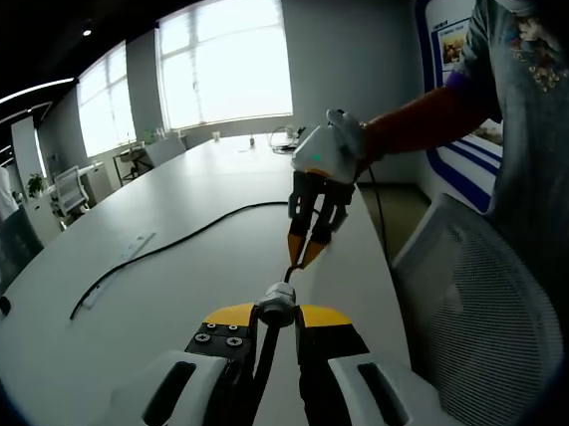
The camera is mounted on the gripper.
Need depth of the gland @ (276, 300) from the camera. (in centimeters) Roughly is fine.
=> 11 cm
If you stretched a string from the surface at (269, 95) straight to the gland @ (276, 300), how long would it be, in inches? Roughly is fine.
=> 99 in
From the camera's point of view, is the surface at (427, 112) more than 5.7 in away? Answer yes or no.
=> yes
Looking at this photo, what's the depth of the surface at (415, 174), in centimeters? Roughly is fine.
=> 226 cm
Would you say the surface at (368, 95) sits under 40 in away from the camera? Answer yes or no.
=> no
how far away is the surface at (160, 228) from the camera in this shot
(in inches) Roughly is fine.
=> 21 in
